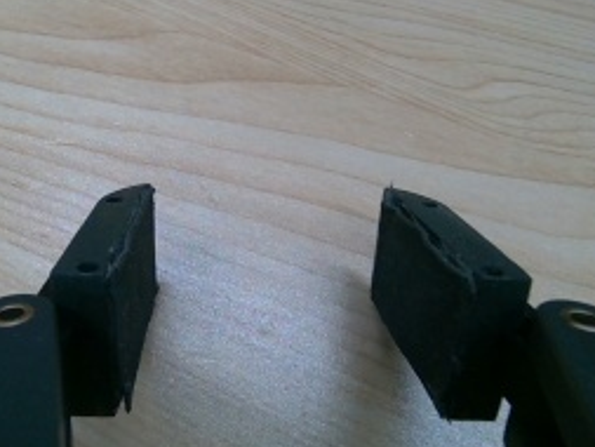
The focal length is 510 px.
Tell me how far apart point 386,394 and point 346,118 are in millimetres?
74

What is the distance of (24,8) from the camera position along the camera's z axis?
0.152 meters

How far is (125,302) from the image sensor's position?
70mm

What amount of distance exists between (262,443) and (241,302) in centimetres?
2.8

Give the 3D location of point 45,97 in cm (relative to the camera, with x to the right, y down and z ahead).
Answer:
(-6.9, -3.5, 13.2)

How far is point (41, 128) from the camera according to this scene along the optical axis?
0.126 meters

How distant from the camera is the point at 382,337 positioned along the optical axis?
108mm

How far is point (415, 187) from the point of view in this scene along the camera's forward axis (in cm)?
13.2

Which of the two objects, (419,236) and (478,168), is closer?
(419,236)

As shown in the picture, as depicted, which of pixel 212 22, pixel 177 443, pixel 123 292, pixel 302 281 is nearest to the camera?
pixel 123 292

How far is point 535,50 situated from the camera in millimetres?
171

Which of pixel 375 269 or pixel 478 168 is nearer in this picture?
pixel 375 269

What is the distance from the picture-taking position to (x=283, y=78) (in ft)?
0.487

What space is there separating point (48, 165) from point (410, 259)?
8.9cm

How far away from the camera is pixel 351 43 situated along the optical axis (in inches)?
6.37

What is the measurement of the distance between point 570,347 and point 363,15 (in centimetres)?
13.4

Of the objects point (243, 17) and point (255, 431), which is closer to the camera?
point (255, 431)

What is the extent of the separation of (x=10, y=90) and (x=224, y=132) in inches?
2.43

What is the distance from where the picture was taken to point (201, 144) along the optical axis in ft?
0.428

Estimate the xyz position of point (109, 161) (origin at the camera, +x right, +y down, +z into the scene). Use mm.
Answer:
(-47, -16, 123)

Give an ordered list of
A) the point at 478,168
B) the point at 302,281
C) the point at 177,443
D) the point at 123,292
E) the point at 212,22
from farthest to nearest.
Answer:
the point at 212,22 > the point at 478,168 > the point at 302,281 > the point at 177,443 > the point at 123,292

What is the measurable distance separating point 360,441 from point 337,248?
41 millimetres

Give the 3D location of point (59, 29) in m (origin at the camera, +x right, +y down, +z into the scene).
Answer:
(-0.074, -0.060, 0.148)
